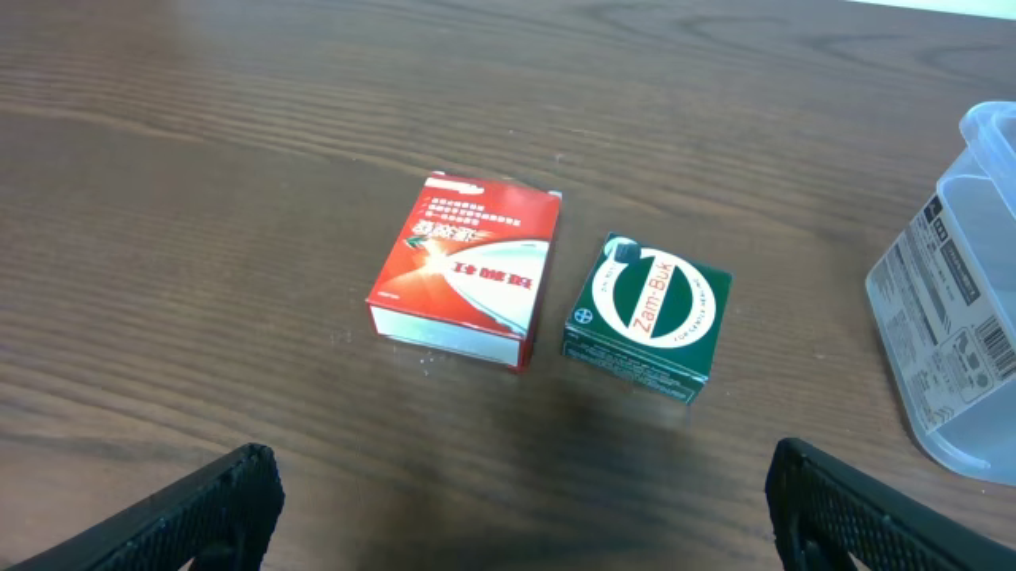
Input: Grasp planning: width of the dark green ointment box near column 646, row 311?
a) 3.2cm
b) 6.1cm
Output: b
